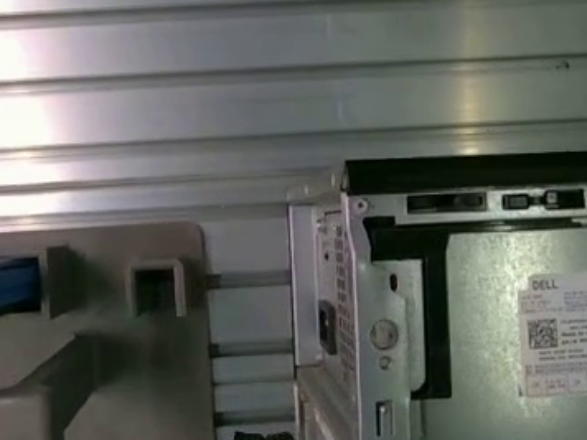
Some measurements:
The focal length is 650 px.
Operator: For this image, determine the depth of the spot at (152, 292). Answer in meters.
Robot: 0.353 meters
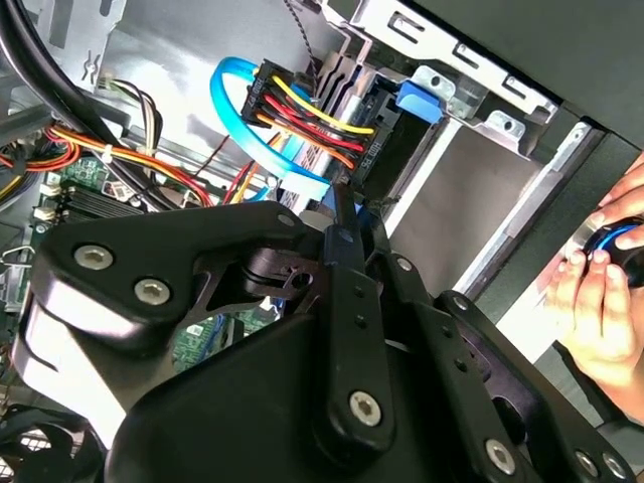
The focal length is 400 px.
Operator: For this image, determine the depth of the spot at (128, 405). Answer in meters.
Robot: 0.062 meters
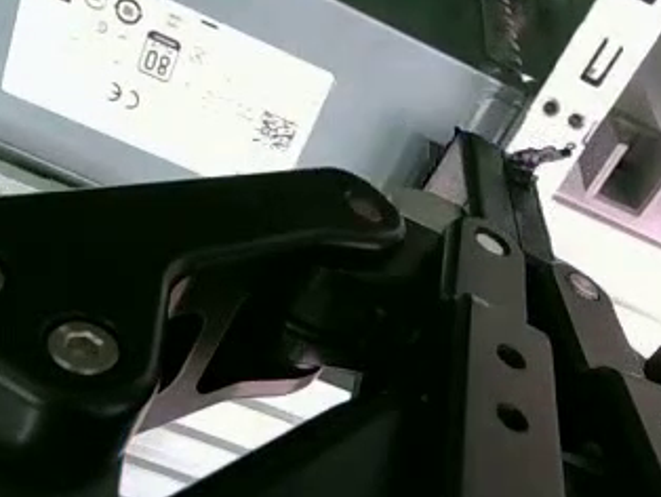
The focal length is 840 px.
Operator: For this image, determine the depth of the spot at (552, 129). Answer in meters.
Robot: 0.195 meters
